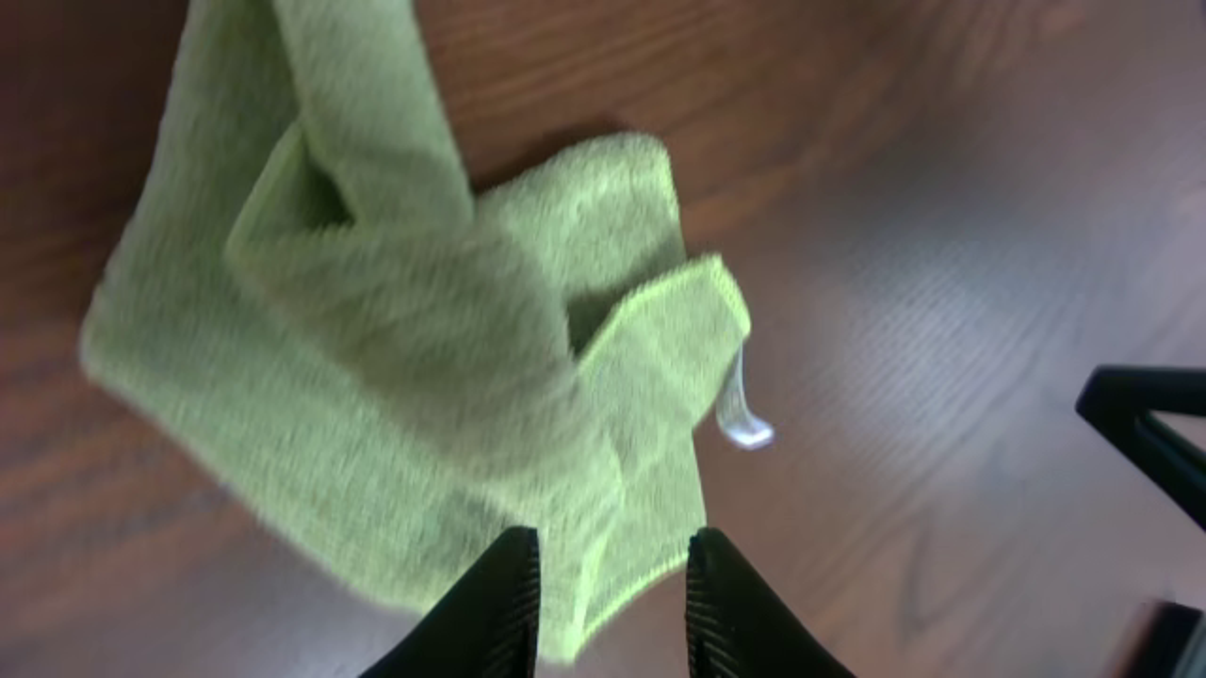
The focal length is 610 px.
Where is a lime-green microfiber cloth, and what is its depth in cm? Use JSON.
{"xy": [428, 356], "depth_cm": 13.0}
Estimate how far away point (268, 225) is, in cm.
13.9
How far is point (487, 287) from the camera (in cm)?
13.5
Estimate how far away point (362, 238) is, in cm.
12.7
